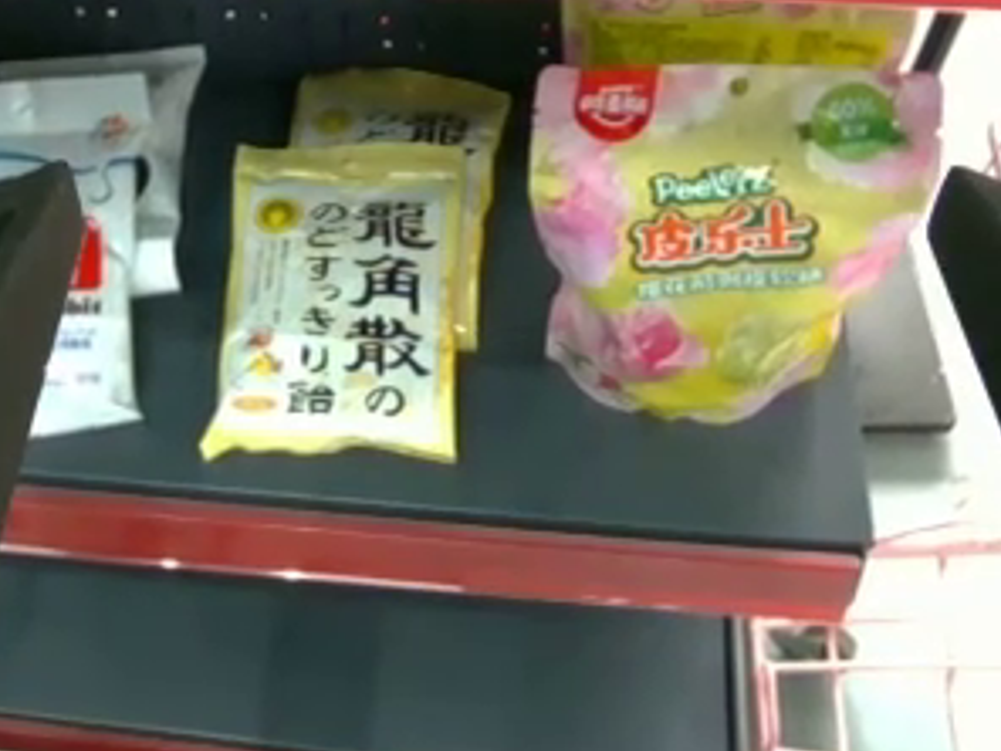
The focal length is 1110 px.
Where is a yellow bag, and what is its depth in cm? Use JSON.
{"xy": [346, 211], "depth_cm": 62.0}
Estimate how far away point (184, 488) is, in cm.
57.6
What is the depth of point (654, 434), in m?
0.597
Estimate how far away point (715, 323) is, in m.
0.534
